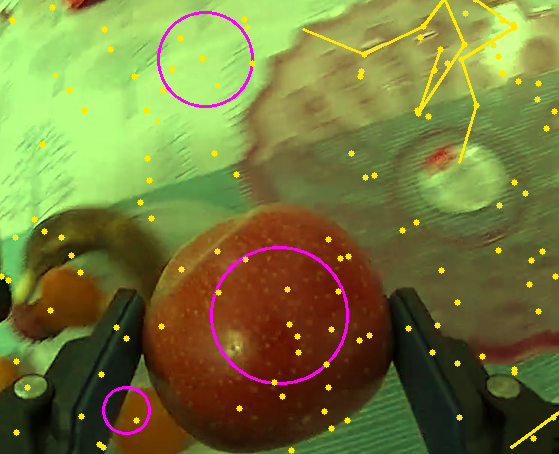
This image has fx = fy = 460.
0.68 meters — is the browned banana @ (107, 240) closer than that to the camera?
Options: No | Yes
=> Yes
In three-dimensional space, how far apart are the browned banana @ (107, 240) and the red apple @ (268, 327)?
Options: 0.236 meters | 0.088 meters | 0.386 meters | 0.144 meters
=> 0.236 meters
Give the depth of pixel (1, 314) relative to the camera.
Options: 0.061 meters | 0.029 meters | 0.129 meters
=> 0.129 meters
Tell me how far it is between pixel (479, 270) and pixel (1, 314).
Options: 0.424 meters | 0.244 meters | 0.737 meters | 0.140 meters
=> 0.244 meters
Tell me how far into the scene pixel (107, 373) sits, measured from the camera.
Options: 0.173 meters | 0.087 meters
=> 0.087 meters
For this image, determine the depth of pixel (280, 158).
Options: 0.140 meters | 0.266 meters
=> 0.266 meters
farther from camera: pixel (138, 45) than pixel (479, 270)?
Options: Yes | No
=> Yes
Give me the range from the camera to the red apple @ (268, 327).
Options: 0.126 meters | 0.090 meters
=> 0.090 meters
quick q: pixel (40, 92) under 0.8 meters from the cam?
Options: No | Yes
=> Yes
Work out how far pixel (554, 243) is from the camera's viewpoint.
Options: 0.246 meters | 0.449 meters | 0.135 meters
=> 0.246 meters
